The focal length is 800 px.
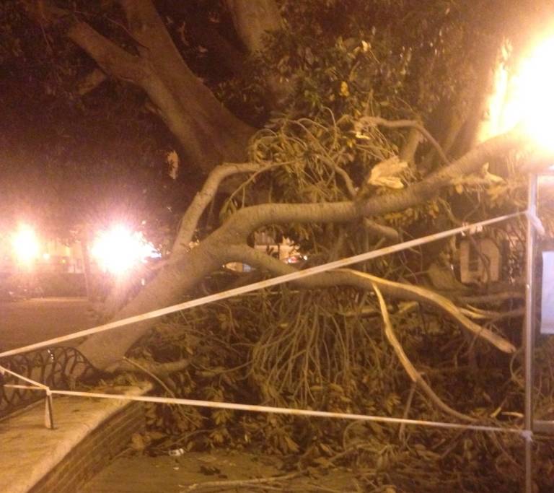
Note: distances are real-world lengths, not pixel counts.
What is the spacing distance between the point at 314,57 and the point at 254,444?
413cm

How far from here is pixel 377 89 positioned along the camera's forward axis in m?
8.66

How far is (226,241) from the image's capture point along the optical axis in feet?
24.2

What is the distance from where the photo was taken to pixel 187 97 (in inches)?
387

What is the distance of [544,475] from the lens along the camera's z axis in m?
6.20

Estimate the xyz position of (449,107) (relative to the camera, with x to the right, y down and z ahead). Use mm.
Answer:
(1940, -1570, 8984)

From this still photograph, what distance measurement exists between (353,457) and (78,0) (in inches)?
263

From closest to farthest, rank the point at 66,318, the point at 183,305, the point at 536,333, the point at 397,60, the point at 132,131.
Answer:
the point at 183,305 → the point at 536,333 → the point at 397,60 → the point at 132,131 → the point at 66,318

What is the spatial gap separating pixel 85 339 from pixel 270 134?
304 centimetres

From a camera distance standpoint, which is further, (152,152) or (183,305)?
(152,152)

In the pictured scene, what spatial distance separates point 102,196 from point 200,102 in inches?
89.9

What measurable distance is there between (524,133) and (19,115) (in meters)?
6.09

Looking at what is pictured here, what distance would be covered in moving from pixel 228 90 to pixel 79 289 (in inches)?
1209

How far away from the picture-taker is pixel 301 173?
7.92m

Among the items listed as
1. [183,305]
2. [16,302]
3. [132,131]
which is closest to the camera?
[183,305]

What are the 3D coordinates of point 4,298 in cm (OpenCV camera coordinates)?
(-1176, 224, 3441)

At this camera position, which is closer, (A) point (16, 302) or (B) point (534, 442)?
(B) point (534, 442)

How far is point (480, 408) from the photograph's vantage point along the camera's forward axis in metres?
7.77

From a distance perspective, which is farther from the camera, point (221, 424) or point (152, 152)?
point (152, 152)

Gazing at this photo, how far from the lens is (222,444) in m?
7.69

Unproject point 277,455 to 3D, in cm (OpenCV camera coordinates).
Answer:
(0, 195, 742)

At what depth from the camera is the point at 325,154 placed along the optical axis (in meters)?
7.90

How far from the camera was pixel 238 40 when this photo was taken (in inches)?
471
